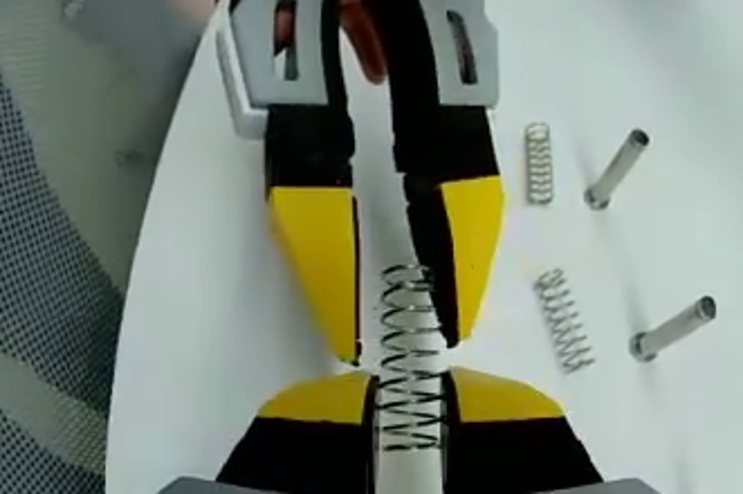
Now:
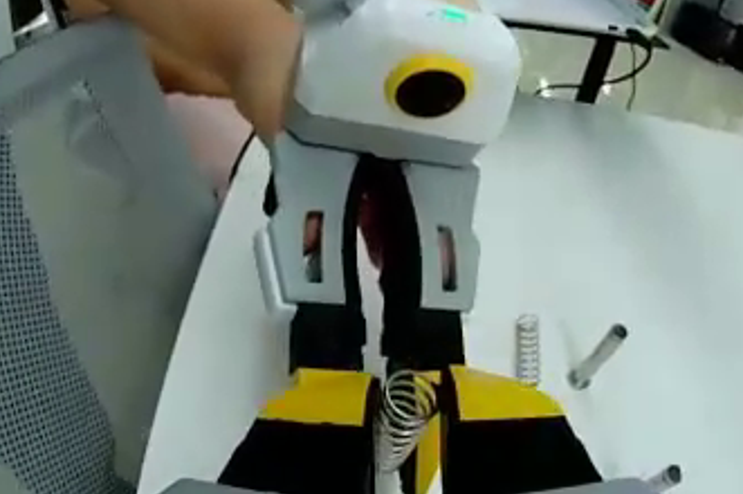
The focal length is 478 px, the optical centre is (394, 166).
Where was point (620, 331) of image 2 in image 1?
[641, 137]
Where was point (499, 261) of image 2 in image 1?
[506, 70]
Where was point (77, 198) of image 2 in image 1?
[43, 37]
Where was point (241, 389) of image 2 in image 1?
[227, 216]
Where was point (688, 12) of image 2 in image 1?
out of view
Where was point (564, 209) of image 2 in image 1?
[575, 22]
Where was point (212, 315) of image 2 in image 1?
[196, 143]
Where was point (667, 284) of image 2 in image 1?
[688, 105]
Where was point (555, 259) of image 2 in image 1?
[567, 70]
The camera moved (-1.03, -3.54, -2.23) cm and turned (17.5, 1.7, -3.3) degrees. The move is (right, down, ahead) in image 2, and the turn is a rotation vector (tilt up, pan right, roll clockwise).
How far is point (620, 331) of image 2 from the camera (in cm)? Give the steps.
Match in image 1: (641, 137)
Lens distortion: too large to triangulate
Estimated depth ≈ 24.4 cm
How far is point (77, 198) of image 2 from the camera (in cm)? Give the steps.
Match in image 1: (43, 37)
Lens distortion: too large to triangulate
Estimated depth ≈ 22.2 cm
